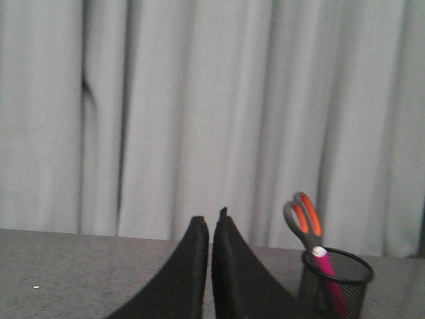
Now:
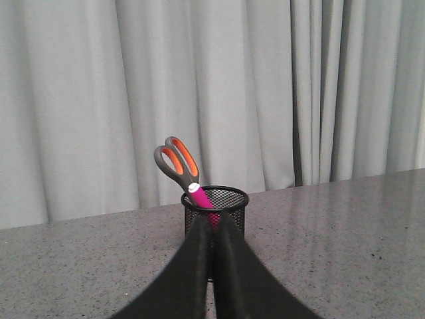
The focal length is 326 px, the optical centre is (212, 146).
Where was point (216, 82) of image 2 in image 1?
[347, 135]
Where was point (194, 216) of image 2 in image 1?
[312, 278]
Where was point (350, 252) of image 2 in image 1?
out of view
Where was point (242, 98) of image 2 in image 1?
[373, 155]
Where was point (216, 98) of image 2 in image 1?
[344, 151]
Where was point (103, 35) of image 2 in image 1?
[248, 84]
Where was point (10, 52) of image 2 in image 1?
[172, 91]
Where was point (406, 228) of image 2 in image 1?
out of view
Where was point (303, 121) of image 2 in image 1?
out of view
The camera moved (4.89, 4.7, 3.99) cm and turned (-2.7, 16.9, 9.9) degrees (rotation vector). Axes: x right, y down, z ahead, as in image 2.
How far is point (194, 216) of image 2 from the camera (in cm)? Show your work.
Match in image 1: (312, 278)
Lens distortion: small
With the camera's turn undone = (312, 278) rotated by (2.7, -16.9, -9.9) degrees = (231, 244)
Disparity in x = 231 - 194 = 37 px
Pixels from centre = 231 - 212 = 19 px
Depth = (focal length * move right - pixels from centre * move ahead) / disparity = (326 * 4.89 - 19 * 3.99) / 37 = (1594.14 - 75.81) / 37 = 1518.33 / 37 = 41.0 cm
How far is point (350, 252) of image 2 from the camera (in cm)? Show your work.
Match in image 1: out of view, so can't triangulate
Depth by eye: about 48.0 cm
